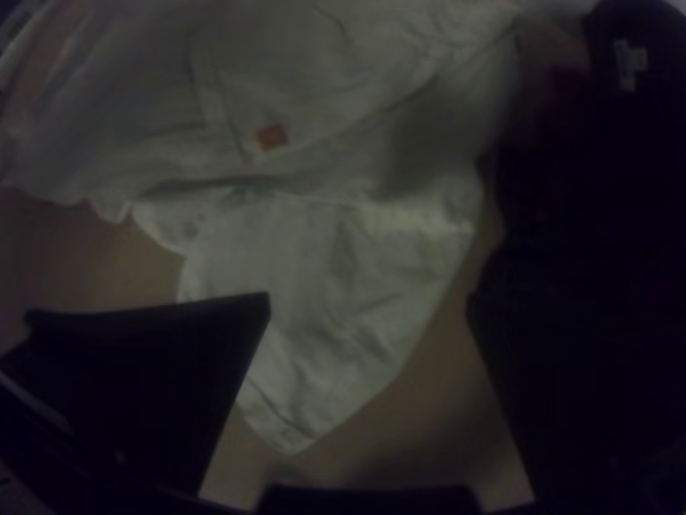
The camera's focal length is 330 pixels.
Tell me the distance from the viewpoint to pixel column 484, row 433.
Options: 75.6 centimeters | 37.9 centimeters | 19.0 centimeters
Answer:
19.0 centimeters
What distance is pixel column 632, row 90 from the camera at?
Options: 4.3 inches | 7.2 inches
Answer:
4.3 inches
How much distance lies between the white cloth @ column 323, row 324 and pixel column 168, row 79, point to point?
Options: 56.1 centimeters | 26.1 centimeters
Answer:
26.1 centimeters
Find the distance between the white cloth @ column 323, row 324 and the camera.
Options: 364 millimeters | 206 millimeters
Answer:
206 millimeters
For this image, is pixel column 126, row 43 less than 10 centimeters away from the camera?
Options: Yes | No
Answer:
No
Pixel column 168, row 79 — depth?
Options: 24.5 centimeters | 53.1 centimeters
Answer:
24.5 centimeters
